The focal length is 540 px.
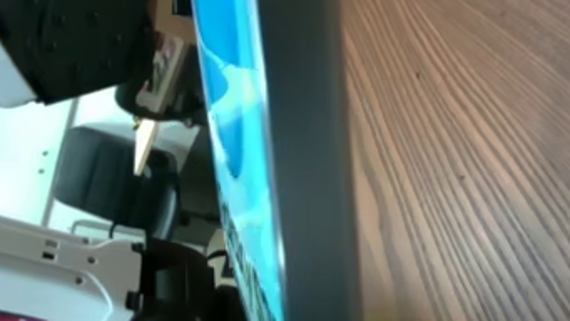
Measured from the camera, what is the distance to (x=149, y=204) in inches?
97.17

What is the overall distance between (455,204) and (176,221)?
6.952 feet

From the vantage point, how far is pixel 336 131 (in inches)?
1.81

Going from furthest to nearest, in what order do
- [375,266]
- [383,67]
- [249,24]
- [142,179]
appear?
[142,179] > [383,67] > [375,266] > [249,24]

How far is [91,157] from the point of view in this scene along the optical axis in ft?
7.99

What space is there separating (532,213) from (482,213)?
0.04 m

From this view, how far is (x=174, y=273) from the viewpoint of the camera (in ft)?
1.36

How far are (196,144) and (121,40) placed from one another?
2.26 metres

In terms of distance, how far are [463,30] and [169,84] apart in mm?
1597

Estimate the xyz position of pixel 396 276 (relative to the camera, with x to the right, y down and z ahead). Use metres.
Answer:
(0.078, 0.081, 0.385)

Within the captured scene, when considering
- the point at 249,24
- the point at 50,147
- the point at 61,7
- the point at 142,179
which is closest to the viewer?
the point at 249,24

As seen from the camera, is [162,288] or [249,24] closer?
[249,24]

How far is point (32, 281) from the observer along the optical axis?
0.35 meters

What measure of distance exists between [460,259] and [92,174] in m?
2.32

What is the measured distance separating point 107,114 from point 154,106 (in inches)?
30.67

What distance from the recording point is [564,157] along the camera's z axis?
28.4 cm

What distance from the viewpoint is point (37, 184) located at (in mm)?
2670

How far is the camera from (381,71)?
46.6 centimetres

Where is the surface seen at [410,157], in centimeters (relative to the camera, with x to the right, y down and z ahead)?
(9.1, -0.2, 40.3)

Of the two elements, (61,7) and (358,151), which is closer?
(61,7)

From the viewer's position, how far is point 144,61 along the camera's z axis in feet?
0.78

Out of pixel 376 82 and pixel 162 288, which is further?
pixel 376 82

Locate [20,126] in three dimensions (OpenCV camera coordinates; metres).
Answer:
(-1.279, -0.166, 2.549)
